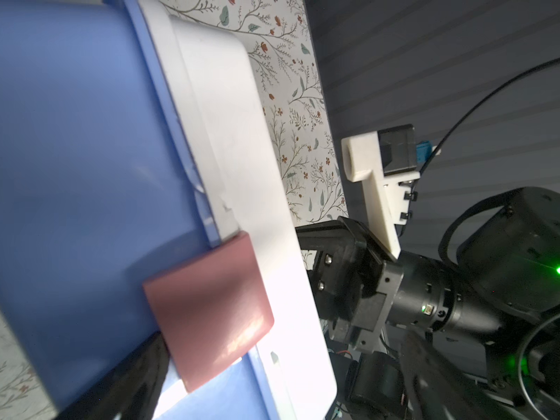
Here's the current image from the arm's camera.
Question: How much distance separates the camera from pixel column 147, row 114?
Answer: 9.7cm, roughly.

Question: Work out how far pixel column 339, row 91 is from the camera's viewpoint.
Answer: Roughly 57.1cm from the viewpoint.

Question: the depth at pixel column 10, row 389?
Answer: Close to 16.6cm.

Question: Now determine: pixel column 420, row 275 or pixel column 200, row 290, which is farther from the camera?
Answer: The more distant is pixel column 420, row 275.

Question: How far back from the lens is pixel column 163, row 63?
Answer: Roughly 9.8cm from the viewpoint.

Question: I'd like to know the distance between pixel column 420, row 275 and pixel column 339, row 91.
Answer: Approximately 50.5cm.

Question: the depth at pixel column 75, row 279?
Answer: Pixel column 75, row 279 sits about 7.5cm away.

